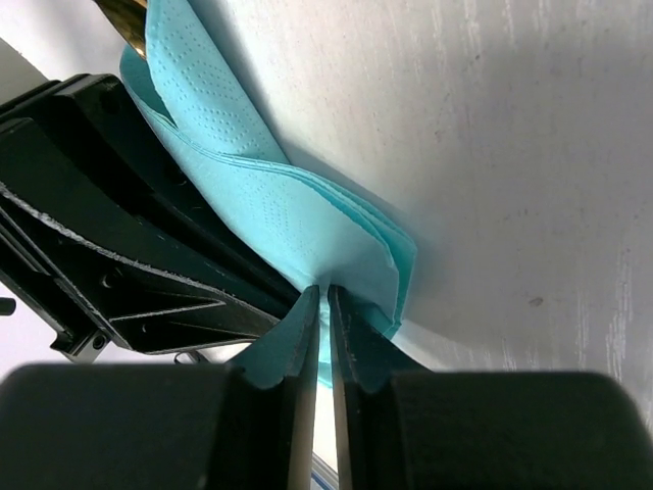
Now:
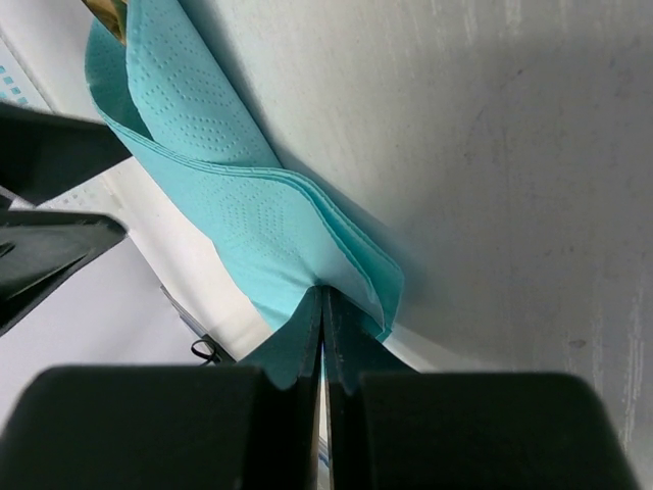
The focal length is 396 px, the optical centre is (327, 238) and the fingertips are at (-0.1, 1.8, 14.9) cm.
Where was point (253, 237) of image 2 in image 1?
[261, 229]
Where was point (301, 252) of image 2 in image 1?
[307, 248]
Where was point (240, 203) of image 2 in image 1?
[247, 194]
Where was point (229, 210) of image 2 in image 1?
[238, 200]
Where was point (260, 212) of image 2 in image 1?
[265, 205]
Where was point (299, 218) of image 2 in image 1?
[302, 212]
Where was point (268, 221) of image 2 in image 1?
[273, 215]
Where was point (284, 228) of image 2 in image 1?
[288, 223]
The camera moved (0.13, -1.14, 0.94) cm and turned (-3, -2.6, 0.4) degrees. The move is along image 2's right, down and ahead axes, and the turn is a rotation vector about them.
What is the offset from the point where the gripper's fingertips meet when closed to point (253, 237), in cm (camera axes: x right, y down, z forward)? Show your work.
In image 1: (261, 229)
Lens distortion: small
Without the rotation = (261, 229) rotated by (3, 2.6, -0.4) degrees = (279, 209)
Parallax in y = 209 - 237 = -28 px
Pixels from centre = 209 - 238 = -29 px
Depth = (focal length · move down - pixels from centre · move ahead) / parallax = (396 · (-1.14) - (-29) · 0.94) / (-28) = (-451.44 - (-27.26)) / (-28) = -424.18 / (-28) = 15.1 cm
Right of the camera = (x - centre x) · depth / focal length = (253 - 327) · 15.1 / 396 = -2.8 cm
Down from the camera = (y - centre y) · depth / focal length = (237 - 238) · 15.1 / 396 = 0.0 cm
From the fingertips = (right, down, depth) - fingertips = (-2.8, 0.0, 15.1) - (-0.1, 1.8, 14.9) = (-2.7, -1.8, 0.2) cm
Would the fingertips close on that exact spot? maybe
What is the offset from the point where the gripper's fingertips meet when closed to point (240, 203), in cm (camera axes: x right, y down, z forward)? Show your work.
In image 1: (247, 194)
Lens distortion: small
Without the rotation = (247, 194) rotated by (3, 2.6, -0.4) degrees = (265, 174)
Parallax in y = 174 - 203 = -29 px
Pixels from centre = 174 - 238 = -64 px
Depth = (focal length · move down - pixels from centre · move ahead) / parallax = (396 · (-1.14) - (-64) · 0.94) / (-29) = (-451.44 - (-60.16)) / (-29) = -391.28 / (-29) = 13.5 cm
Right of the camera = (x - centre x) · depth / focal length = (240 - 327) · 13.5 / 396 = -3.0 cm
Down from the camera = (y - centre y) · depth / focal length = (203 - 238) · 13.5 / 396 = -1.2 cm
From the fingertips = (right, down, depth) - fingertips = (-3.0, -1.2, 13.5) - (-0.1, 1.8, 14.9) = (-2.9, -3.0, -1.4) cm
Would the fingertips close on that exact spot? no
